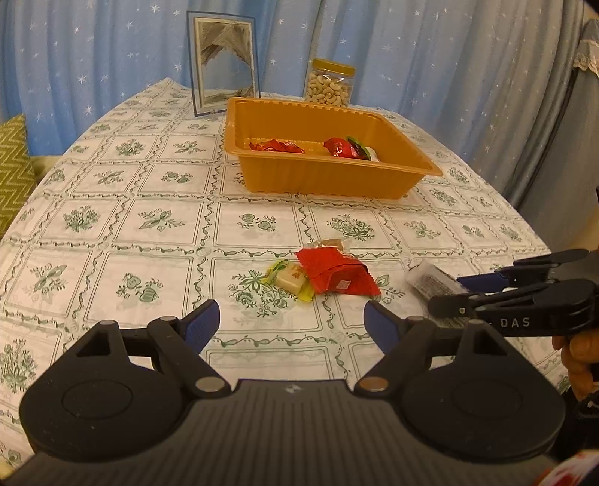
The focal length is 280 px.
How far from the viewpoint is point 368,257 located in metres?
0.272

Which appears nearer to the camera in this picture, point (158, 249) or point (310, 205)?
point (158, 249)

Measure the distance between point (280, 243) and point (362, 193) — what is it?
14.5 cm

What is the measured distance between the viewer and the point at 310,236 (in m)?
0.282

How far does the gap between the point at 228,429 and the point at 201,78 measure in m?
0.547

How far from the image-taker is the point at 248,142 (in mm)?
427

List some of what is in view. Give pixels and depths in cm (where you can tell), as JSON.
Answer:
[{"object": "yellow-green wrapped candy", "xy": [288, 280], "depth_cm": 22.0}, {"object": "red packet", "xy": [337, 277], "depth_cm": 21.6}, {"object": "orange tray", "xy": [337, 176], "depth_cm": 31.4}, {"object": "small clear-wrapped brown candy", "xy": [331, 243]}]

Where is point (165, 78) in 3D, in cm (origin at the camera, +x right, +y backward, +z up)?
(-37.4, -66.8, 46.7)

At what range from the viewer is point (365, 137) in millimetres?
472

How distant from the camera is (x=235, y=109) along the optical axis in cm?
36.0

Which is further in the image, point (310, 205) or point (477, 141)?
point (477, 141)

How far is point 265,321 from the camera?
0.201 meters

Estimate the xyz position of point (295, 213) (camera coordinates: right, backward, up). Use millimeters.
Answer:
(4, -307, 25)

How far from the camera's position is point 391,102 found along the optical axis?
0.834 metres

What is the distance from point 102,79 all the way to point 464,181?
41.46 inches

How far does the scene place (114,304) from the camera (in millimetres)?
182

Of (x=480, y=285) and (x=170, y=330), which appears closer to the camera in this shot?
(x=170, y=330)

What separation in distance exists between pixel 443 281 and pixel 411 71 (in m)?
0.925
